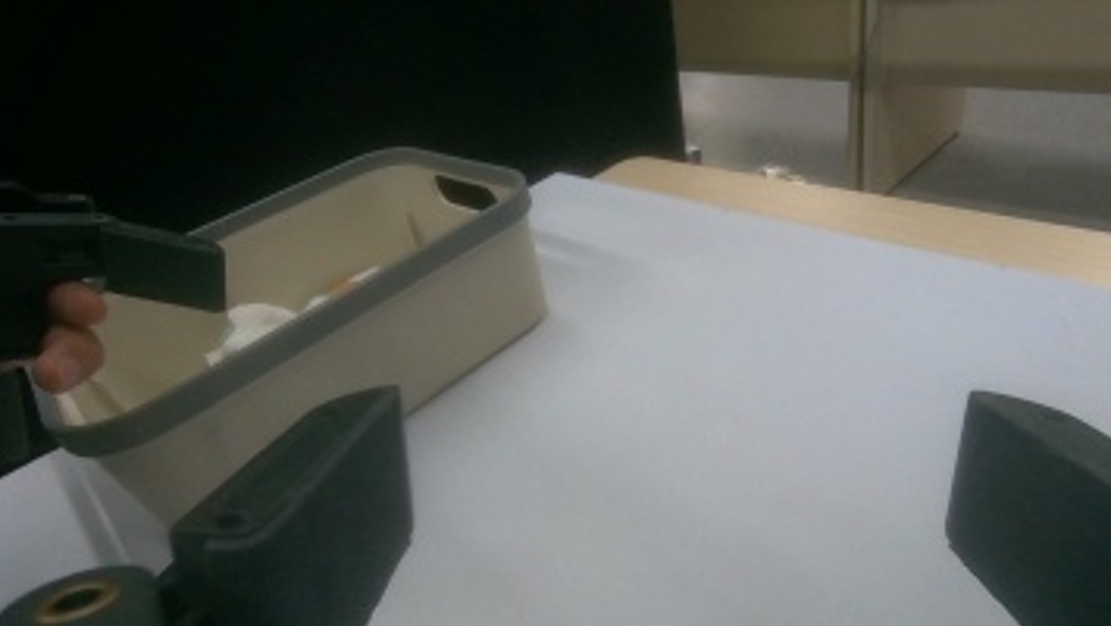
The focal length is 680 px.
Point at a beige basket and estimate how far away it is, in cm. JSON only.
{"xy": [411, 211], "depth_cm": 52.0}
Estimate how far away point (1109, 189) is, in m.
1.686
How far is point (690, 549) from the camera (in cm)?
28.1
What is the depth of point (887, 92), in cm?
169.5
